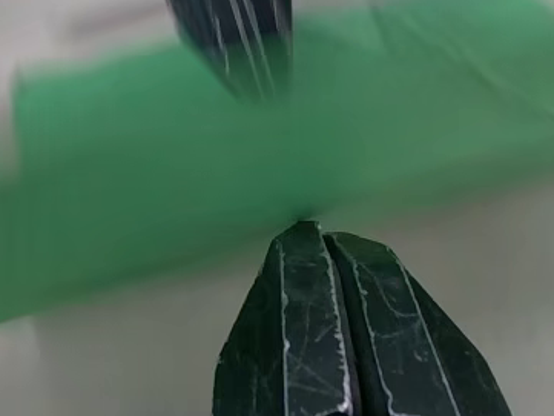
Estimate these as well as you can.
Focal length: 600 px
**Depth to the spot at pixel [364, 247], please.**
84 mm

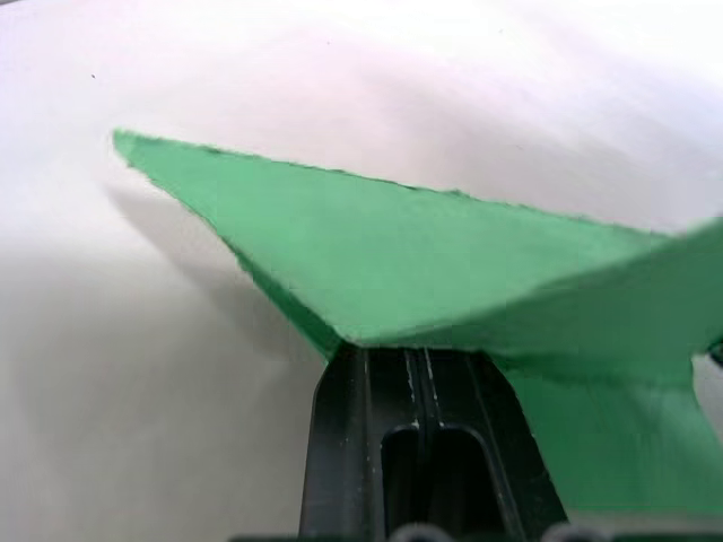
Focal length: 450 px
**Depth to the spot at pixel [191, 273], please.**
110 mm

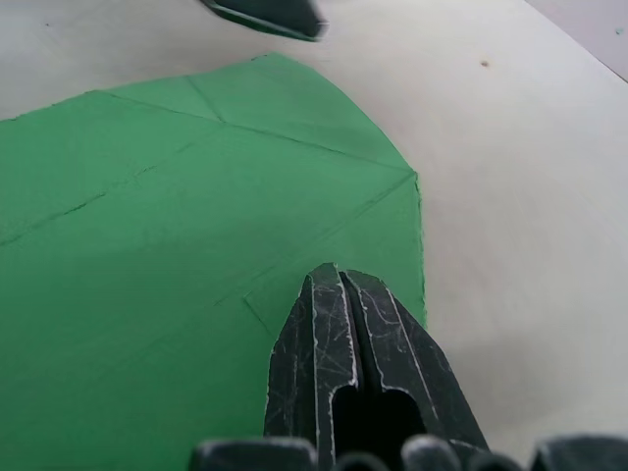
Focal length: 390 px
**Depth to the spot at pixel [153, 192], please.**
115 mm

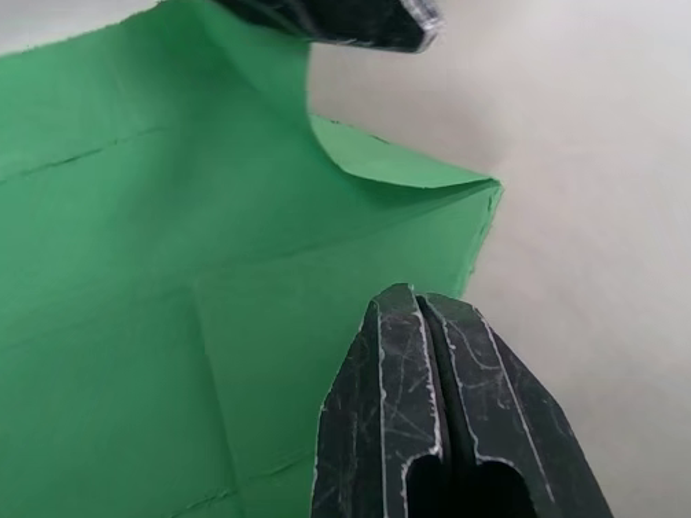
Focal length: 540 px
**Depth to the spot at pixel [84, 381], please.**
108 mm

